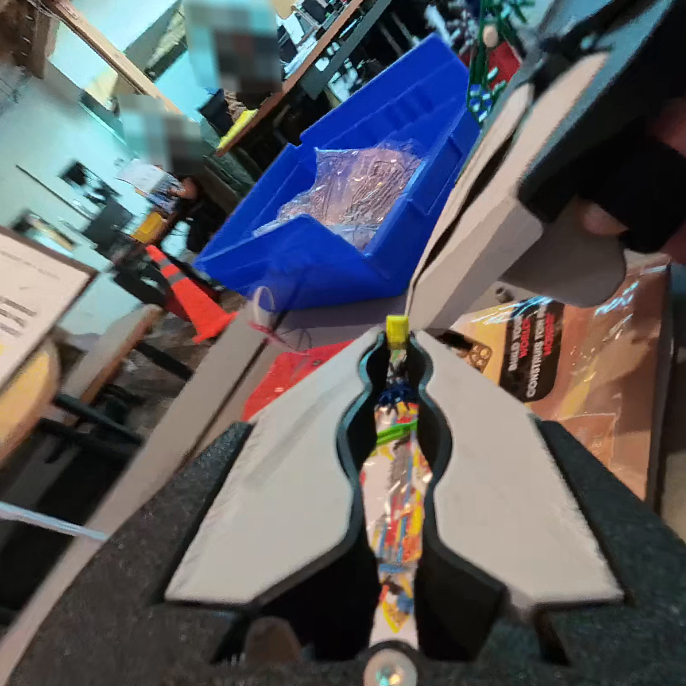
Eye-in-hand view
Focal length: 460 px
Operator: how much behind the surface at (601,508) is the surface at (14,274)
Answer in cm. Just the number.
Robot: 24.0
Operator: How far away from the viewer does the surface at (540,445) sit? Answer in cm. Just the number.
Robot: 8.3
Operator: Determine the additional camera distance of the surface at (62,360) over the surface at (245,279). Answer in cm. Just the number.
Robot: 300.9
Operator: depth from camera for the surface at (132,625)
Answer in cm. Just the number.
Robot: 6.1
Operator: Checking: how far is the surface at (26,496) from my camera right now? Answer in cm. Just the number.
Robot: 125.9
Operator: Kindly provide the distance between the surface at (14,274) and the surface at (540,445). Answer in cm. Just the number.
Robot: 32.6
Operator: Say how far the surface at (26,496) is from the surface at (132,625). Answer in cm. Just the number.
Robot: 146.5
